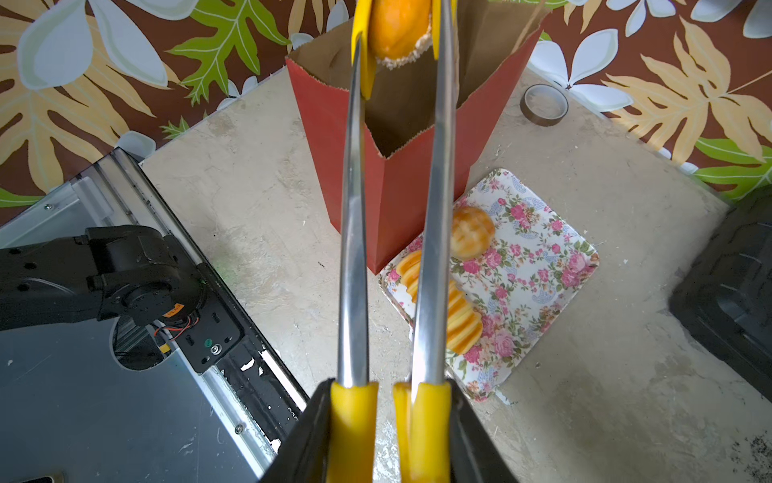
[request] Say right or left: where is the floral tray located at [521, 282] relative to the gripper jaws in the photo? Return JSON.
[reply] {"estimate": "right"}
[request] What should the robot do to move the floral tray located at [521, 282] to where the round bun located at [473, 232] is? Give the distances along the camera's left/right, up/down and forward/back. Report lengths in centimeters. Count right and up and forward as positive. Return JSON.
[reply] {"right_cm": -8.2, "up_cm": 7.1, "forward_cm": -2.4}
